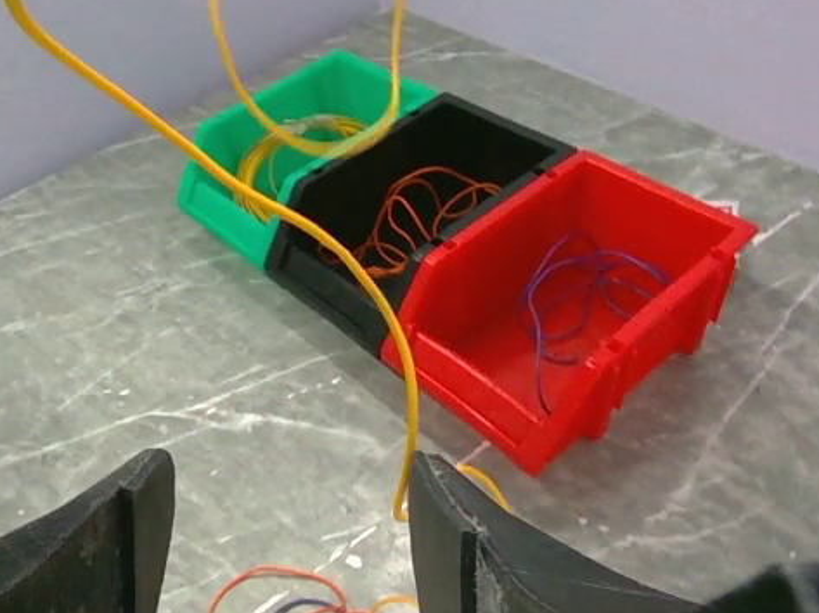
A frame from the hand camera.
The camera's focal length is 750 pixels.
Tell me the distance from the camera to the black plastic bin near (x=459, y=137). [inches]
about 21.3in

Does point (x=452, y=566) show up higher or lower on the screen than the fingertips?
lower

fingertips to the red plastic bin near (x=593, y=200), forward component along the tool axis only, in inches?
about 12.2in

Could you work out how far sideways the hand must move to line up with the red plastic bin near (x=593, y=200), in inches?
right: 7.0in

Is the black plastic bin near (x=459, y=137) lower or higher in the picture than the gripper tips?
higher

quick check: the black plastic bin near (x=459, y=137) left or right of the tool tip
right

